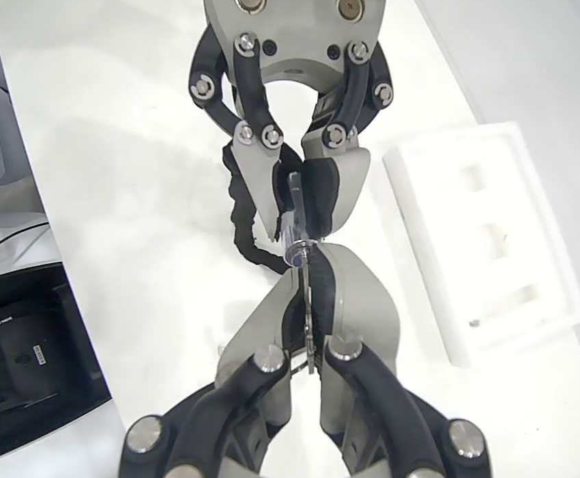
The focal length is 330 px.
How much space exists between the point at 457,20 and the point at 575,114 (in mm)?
664

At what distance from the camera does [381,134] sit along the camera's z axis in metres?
0.471

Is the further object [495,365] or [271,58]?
[495,365]

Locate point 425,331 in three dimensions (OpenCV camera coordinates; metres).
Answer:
(0.179, 0.124, 0.415)

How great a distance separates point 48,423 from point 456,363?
0.720 metres

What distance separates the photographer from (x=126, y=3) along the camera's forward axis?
18.33 inches

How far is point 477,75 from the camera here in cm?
128.6

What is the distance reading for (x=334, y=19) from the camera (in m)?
0.136

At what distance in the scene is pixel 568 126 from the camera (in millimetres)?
1296

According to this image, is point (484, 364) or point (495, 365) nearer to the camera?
point (484, 364)

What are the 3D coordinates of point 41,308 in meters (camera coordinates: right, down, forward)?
(-0.526, 0.146, 0.697)

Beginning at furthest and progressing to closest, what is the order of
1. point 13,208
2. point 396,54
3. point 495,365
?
1. point 13,208
2. point 396,54
3. point 495,365

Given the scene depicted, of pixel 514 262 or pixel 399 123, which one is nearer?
pixel 514 262

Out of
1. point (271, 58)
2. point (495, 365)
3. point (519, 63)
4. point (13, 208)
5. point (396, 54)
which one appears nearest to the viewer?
point (271, 58)

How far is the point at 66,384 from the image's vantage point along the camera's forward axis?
66.5cm

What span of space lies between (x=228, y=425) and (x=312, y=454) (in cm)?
36.7

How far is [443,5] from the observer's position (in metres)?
1.343

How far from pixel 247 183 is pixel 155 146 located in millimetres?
320

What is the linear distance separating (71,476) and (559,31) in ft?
7.694

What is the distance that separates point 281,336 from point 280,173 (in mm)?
96

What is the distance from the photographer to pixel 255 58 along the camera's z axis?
13.5cm

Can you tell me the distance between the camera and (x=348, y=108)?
14.8cm

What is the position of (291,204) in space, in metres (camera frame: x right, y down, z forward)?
(0.000, -0.017, 0.165)
